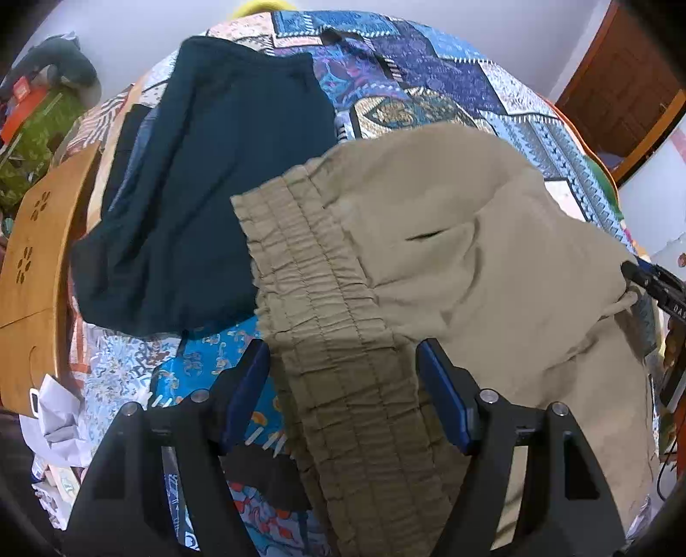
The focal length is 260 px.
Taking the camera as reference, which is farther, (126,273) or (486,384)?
(126,273)

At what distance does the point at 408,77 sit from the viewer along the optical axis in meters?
0.317

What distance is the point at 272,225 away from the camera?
0.141 m

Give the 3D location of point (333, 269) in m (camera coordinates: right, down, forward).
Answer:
(-0.005, -0.005, 0.132)

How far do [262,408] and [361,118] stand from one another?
244 millimetres

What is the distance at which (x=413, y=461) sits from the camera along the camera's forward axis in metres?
0.090

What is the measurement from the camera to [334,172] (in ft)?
0.539

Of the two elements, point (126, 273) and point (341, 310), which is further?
point (126, 273)

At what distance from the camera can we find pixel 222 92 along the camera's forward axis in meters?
0.203

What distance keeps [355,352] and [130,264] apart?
18.3cm

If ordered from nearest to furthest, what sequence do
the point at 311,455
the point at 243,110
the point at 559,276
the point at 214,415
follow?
1. the point at 214,415
2. the point at 311,455
3. the point at 559,276
4. the point at 243,110

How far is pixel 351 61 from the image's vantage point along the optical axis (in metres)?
0.336

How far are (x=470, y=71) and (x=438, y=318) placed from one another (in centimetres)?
48.6

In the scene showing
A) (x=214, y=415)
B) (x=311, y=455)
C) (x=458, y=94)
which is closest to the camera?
(x=214, y=415)

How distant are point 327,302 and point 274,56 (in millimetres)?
304

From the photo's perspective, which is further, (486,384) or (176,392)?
(176,392)

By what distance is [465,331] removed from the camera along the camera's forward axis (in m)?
0.120

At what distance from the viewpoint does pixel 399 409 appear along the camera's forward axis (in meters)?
0.102

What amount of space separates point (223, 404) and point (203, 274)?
0.142 m

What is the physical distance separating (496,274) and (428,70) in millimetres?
417

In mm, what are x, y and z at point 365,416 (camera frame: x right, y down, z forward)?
(10, 60, 102)

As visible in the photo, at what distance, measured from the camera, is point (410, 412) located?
0.101 meters

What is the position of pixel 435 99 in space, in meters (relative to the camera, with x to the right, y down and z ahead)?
(0.108, -0.209, 0.243)
